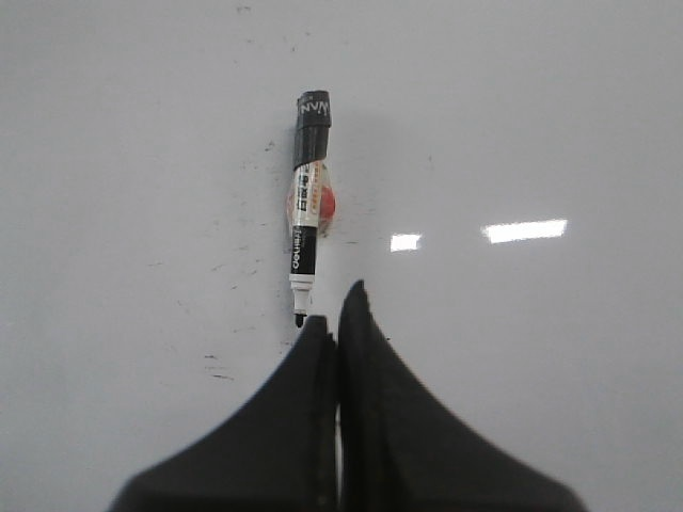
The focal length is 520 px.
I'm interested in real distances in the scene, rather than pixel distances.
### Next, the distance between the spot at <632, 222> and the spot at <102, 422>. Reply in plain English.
The estimated distance from the spot at <102, 422> to the spot at <632, 222> is 345 millimeters.

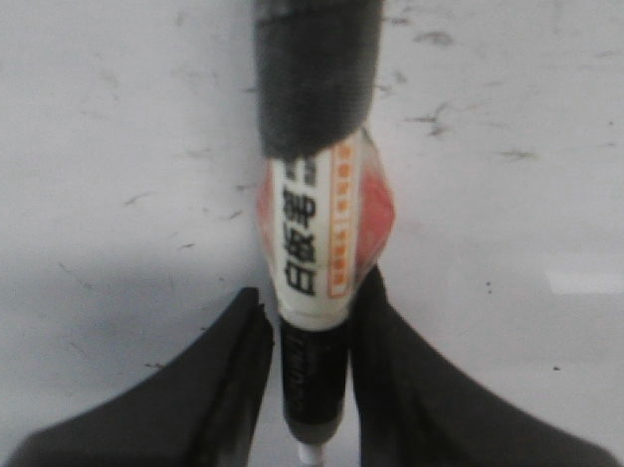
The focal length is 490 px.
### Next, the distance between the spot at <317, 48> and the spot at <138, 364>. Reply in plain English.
The estimated distance from the spot at <138, 364> to the spot at <317, 48> is 111 millimeters.

